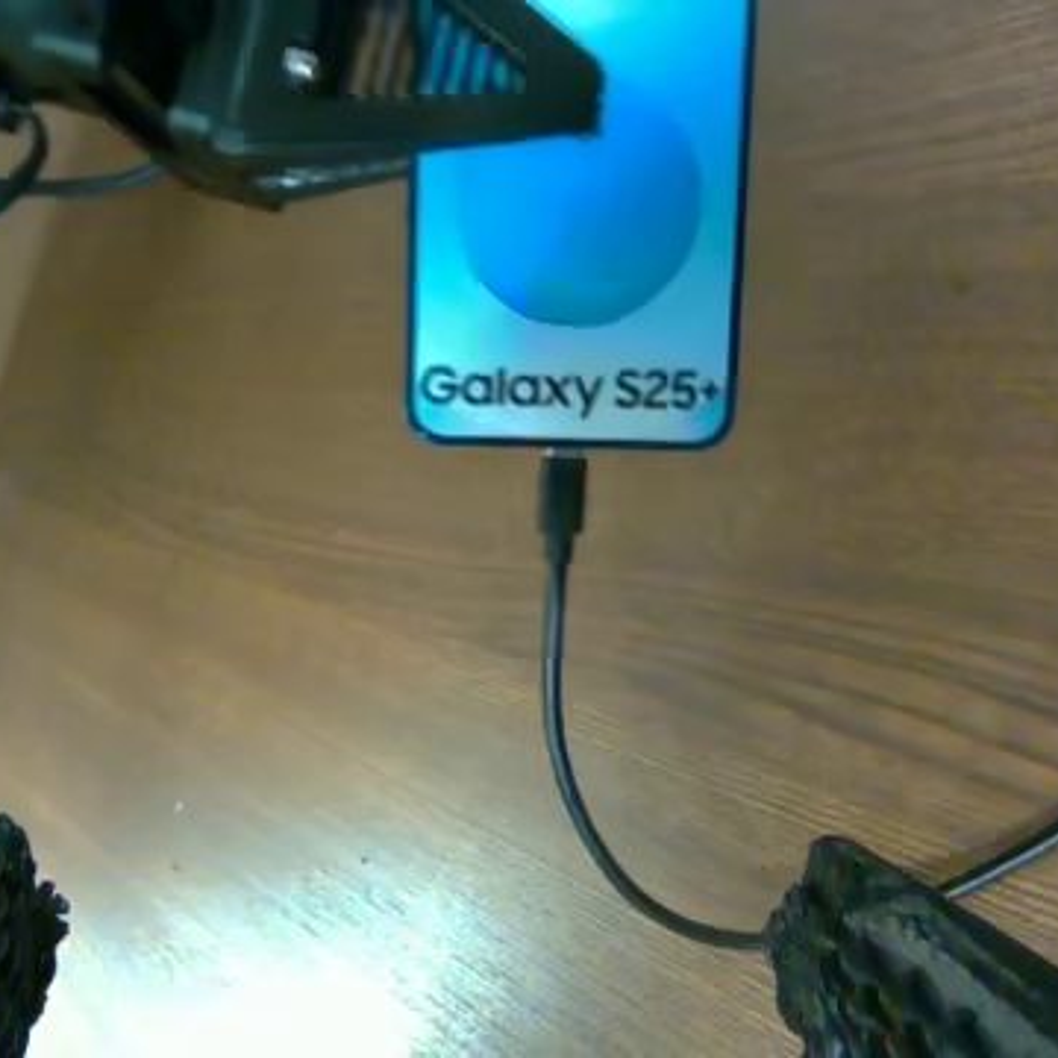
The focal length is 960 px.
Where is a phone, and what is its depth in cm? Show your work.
Position in the image: (580, 230)
Edges: (411, 215), (740, 226)
Apparent size = √((740 - 411)² + (226 - 215)²) = 329 px
Real size ≈ 7.3 cm
Depth = focal length · real size / apparent size = 960 · 7.3 / 329 = 21.3 cm
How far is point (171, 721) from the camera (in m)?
0.50
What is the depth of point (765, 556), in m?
0.29
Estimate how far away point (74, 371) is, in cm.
72.5
